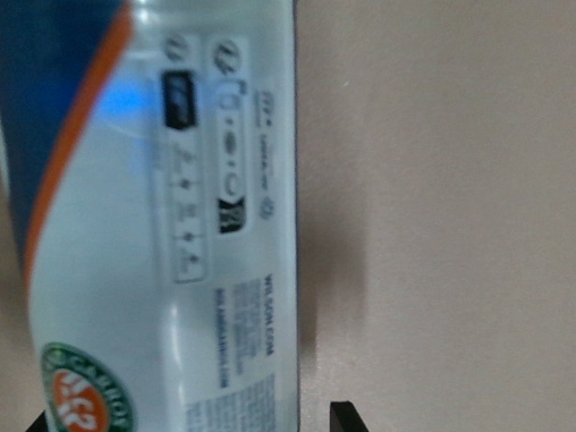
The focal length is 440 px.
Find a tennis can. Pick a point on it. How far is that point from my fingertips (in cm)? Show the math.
Where the fingertips would meet: pixel (202, 421), depth ≈ 16.4 cm
Tennis can: pixel (162, 272), depth ≈ 9.0 cm
Ahead = object depth - fingertip depth = 9.0 - 16.4 = -7.4 cm
Right of the fingertips ≈ -0.3 cm
Down from the fingertips ≈ -5.7 cm
Straight-line distance = sqrt(ahead^2 + right^2 + down^2) = sqrt((-7.4)^2 + (-0.3)^2 + (-5.7)^2) = 9.3 cm
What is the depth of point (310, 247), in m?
0.165
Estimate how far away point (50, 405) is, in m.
0.104
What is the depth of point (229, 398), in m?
0.101
